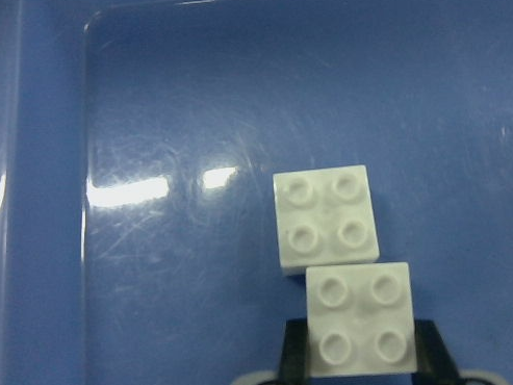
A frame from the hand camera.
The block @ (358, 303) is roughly 0.03 m across.
